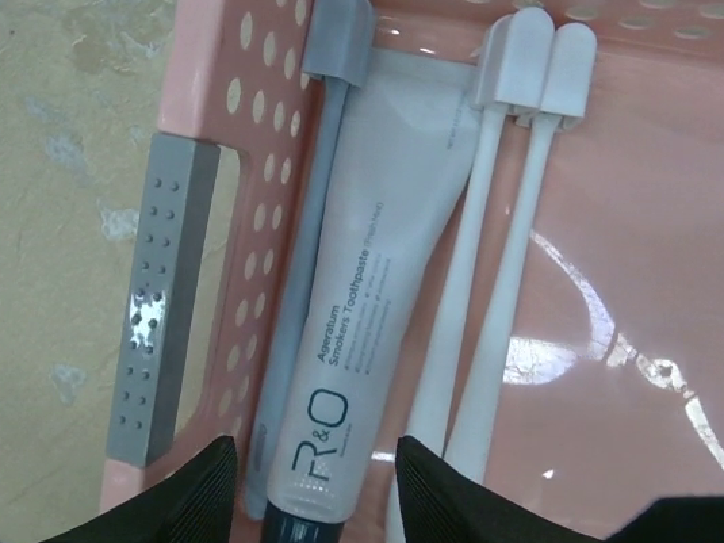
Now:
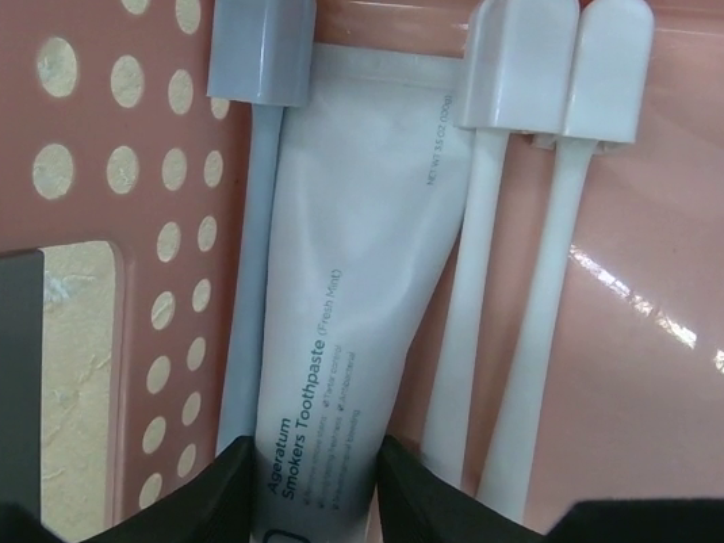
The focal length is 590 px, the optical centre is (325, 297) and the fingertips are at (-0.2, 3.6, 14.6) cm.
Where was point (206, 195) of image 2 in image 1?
[289, 141]
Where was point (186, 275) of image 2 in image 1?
[272, 197]
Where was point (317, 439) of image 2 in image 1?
[359, 320]
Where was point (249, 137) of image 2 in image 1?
[321, 106]
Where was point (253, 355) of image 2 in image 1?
[311, 263]
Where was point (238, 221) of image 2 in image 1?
[305, 166]
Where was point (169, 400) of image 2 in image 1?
[253, 289]
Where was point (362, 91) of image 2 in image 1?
[404, 81]
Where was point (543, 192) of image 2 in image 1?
[521, 158]
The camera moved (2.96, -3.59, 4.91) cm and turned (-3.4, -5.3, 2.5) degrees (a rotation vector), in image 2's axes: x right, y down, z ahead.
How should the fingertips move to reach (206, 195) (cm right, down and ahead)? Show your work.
Same point in image 1: (289, 141)
Lens distortion: small
Without the rotation = (289, 141) rotated by (3.4, 5.3, -2.5) degrees = (336, 104)
Disparity in x = 336 - 206 = 130 px
Pixels from centre = 336 - 325 = 11 px
Depth = (focal length × move right - pixels from centre × move ahead) / disparity = (590 × 2.96 - 11 × 4.91) / 130 = (1746.4 - 54.01) / 130 = 1692.39 / 130 = 13.0 cm
Right of the camera = (x - centre x) × depth / focal length = (206 - 325) × 13.0 / 590 = -2.6 cm
Down from the camera = (y - centre y) × depth / focal length = (195 - 297) × 13.0 / 590 = -2.2 cm
From the fingertips = (right, down, depth) - fingertips = (-2.6, -2.2, 13.0) - (-0.2, 3.6, 14.6) = (-2.4, -5.8, -1.6) cm
Would the fingertips close on that exact spot? no
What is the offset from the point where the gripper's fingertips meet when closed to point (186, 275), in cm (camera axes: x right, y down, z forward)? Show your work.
Same point in image 1: (272, 197)
Lens distortion: small
Without the rotation = (272, 197) rotated by (3.4, 5.3, -2.5) degrees = (321, 162)
Disparity in x = 321 - 186 = 135 px
Pixels from centre = 321 - 325 = -4 px
Depth = (focal length × move right - pixels from centre × move ahead) / disparity = (590 × 2.96 - (-4) × 4.91) / 135 = (1746.4 - (-19.64)) / 135 = 1766.04 / 135 = 13.1 cm
Right of the camera = (x - centre x) × depth / focal length = (186 - 325) × 13.1 / 590 = -3.1 cm
Down from the camera = (y - centre y) × depth / focal length = (275 - 297) × 13.1 / 590 = -0.5 cm
From the fingertips = (right, down, depth) - fingertips = (-3.1, -0.5, 13.1) - (-0.2, 3.6, 14.6) = (-2.9, -4.1, -1.5) cm
Would the fingertips close on that exact spot? no
